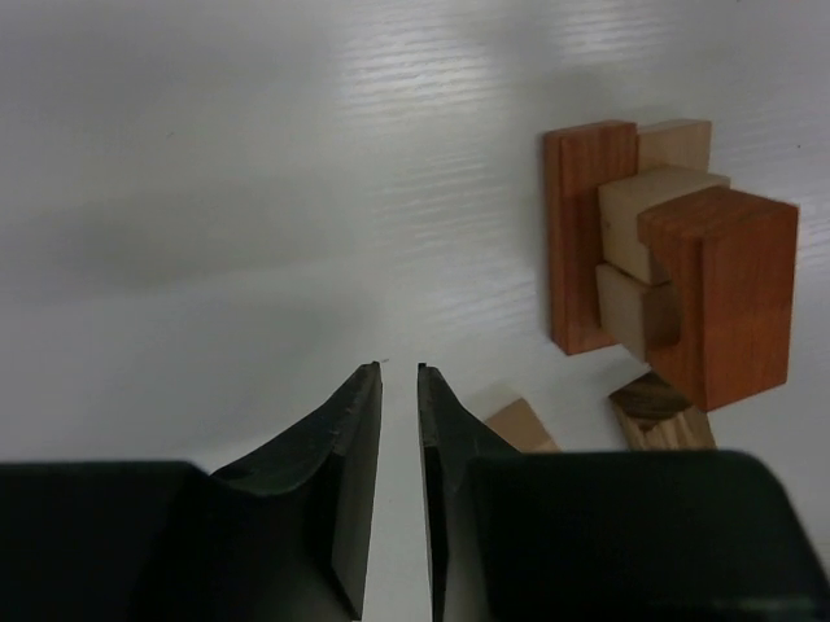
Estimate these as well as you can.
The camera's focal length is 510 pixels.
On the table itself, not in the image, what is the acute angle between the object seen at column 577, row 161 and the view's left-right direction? approximately 82 degrees
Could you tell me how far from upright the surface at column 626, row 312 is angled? approximately 0 degrees
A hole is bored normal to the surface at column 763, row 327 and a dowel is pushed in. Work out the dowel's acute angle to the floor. approximately 89 degrees
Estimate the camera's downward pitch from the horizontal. approximately 63 degrees
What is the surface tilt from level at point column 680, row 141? approximately 2 degrees
